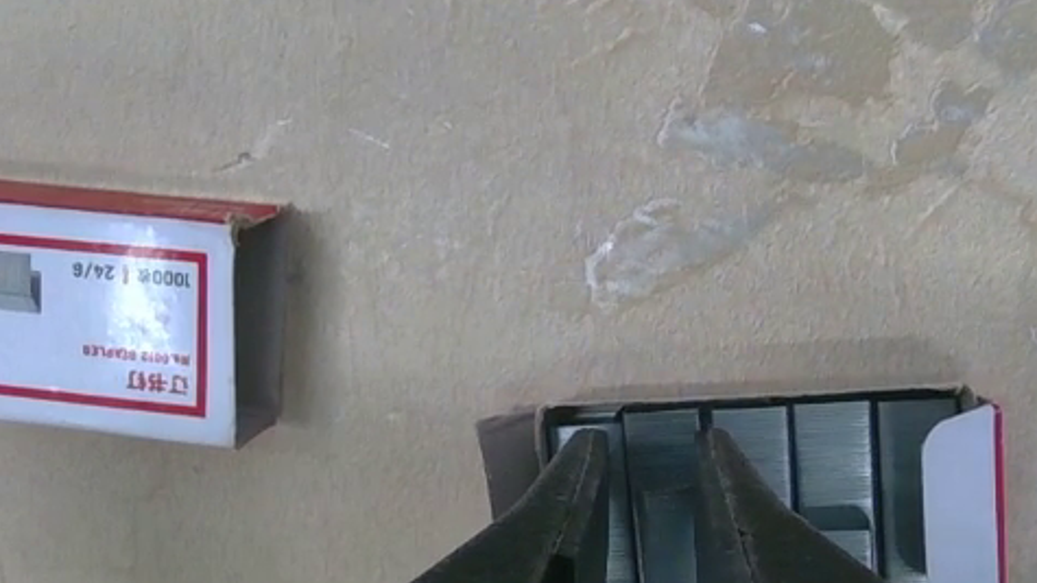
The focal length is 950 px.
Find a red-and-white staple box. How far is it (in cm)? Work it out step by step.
Location: (66, 311)
Edge pixels: (57, 425), (79, 186)
Span in pixels = √((79 − 57)² + (425 − 186)²) = 240 px
Real span ≈ 4.0 cm
Distance from the camera = focal length × real span ÷ span in pixels = 950 × 4.0 ÷ 240 = 15.8 cm
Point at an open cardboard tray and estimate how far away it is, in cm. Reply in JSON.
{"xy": [957, 507], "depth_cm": 14.3}
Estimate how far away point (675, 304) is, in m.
0.159
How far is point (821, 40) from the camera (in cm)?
15.1
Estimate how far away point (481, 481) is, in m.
0.167
